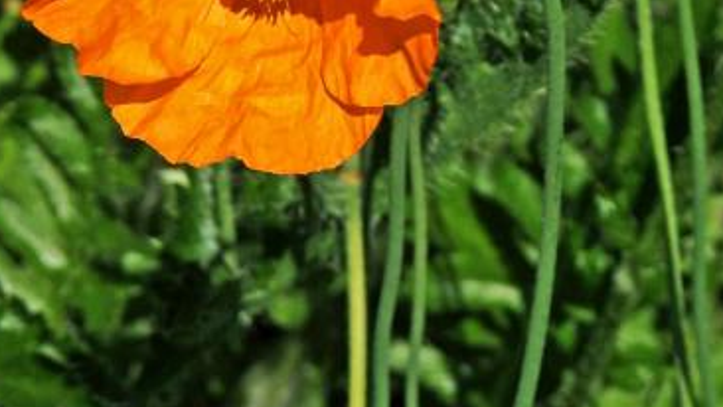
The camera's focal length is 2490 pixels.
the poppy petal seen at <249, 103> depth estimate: 40 centimeters
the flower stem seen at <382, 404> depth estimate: 40 centimeters
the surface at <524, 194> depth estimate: 53 centimeters
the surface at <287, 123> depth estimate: 40 centimeters
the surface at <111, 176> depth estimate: 52 centimeters
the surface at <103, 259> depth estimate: 53 centimeters
